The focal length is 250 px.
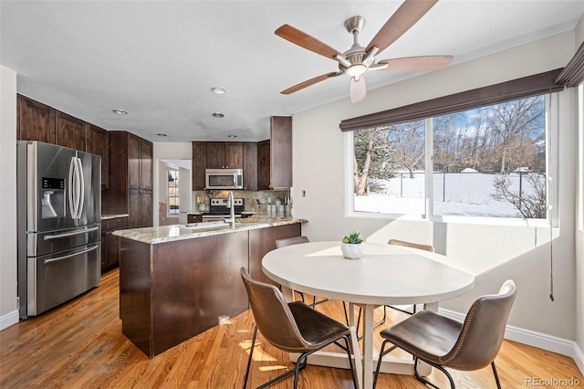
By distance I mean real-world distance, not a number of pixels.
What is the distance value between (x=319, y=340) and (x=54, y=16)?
8.31 feet

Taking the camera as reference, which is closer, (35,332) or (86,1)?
(86,1)

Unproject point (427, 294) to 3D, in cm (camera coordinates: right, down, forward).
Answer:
(57, 42, 107)

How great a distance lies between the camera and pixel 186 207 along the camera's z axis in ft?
24.7

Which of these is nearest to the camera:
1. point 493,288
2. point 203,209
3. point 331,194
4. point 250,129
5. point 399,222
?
point 493,288

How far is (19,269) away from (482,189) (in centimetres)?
440

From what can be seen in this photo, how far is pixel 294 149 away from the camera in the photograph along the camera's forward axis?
3.69m

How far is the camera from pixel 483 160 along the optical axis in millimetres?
2293

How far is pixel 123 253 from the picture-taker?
7.03 ft

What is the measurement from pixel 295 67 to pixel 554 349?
301 centimetres

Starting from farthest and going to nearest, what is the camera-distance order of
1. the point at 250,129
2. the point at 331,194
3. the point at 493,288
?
the point at 250,129
the point at 331,194
the point at 493,288

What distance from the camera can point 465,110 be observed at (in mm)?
2303

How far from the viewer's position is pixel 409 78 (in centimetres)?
260

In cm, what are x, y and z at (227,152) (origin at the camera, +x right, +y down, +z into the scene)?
(-133, -88, 526)

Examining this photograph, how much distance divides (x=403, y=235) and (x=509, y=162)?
109cm

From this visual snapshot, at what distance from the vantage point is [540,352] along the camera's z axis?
6.19ft

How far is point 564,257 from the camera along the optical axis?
187 cm

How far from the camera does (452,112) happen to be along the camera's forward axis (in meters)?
2.31

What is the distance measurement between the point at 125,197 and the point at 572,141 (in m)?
5.46

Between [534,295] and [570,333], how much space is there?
29cm

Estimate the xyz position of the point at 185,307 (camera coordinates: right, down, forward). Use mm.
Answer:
(-873, 926, 2094)

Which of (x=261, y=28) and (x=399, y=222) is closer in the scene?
(x=261, y=28)

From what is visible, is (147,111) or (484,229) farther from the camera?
(147,111)
